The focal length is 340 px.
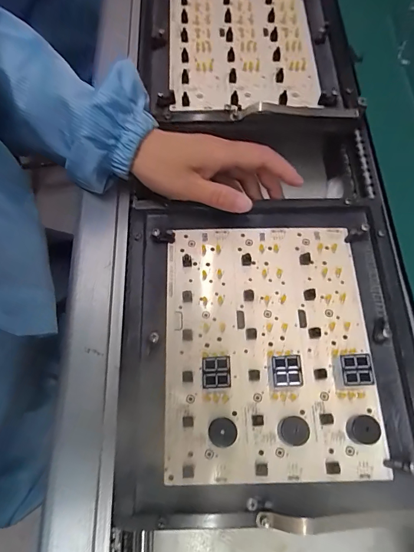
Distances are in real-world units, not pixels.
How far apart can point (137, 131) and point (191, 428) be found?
24.0cm

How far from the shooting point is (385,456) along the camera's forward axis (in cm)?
24.4

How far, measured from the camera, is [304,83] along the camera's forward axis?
0.42m

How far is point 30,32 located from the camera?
0.34 m

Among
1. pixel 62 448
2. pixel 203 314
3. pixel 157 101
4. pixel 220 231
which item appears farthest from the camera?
pixel 157 101

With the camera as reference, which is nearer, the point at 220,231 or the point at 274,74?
the point at 220,231

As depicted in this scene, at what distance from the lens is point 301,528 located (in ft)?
0.67

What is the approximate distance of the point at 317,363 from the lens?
27.5cm

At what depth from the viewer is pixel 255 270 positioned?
1.024ft

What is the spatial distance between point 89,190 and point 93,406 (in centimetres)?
19.6

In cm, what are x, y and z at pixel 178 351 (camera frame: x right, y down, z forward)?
(-2.4, 6.4, 27.8)

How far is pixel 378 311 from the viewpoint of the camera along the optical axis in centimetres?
29.6

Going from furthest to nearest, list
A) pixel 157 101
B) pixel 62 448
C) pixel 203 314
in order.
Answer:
pixel 157 101 > pixel 203 314 > pixel 62 448

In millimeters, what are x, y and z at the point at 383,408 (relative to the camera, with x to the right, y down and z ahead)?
(139, 106, 260)

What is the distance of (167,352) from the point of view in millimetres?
275

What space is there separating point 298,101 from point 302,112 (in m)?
0.04

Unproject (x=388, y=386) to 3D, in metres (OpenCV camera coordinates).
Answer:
(0.146, 0.091, 0.269)

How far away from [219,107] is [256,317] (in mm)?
236

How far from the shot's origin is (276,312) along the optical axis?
295 millimetres

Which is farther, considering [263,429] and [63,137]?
[63,137]

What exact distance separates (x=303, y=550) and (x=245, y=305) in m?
0.24

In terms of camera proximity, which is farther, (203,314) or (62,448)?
(203,314)
